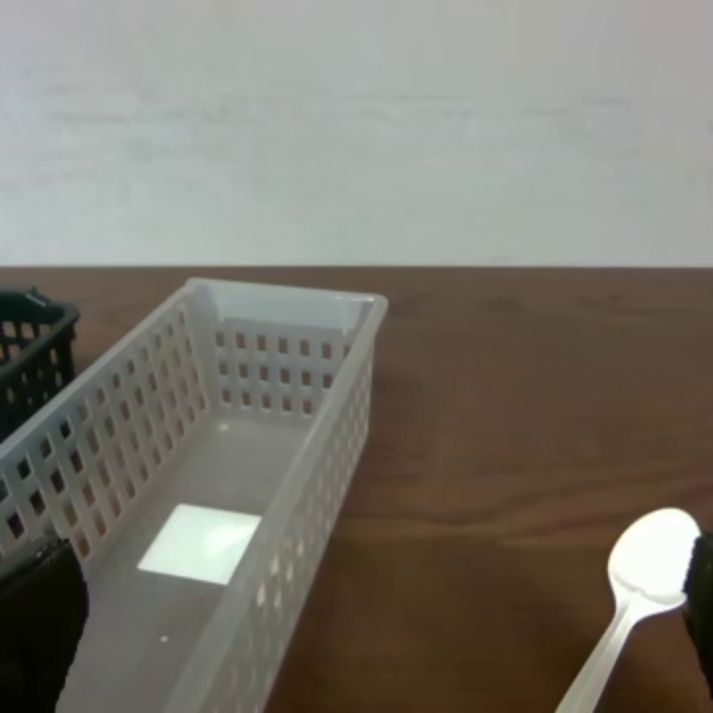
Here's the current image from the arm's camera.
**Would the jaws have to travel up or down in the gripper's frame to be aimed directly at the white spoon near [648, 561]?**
down

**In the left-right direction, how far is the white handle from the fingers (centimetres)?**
9.3 cm to the right

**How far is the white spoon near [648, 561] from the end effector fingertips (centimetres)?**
approx. 25.5 cm

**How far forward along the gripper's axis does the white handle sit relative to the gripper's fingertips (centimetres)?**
approx. 11.3 cm

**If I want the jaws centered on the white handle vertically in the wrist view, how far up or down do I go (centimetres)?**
15.7 cm down

